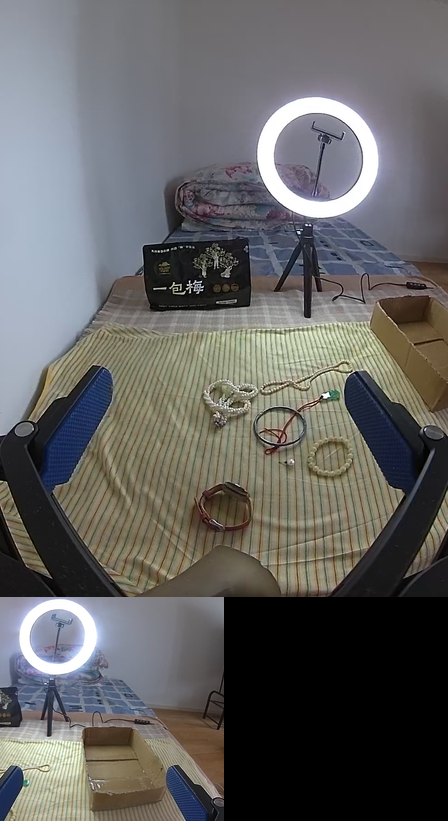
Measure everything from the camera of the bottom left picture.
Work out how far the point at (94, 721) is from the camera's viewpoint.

71 centimetres

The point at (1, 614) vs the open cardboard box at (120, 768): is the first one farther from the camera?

yes

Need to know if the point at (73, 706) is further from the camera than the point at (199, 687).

no

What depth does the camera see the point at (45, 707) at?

64 centimetres

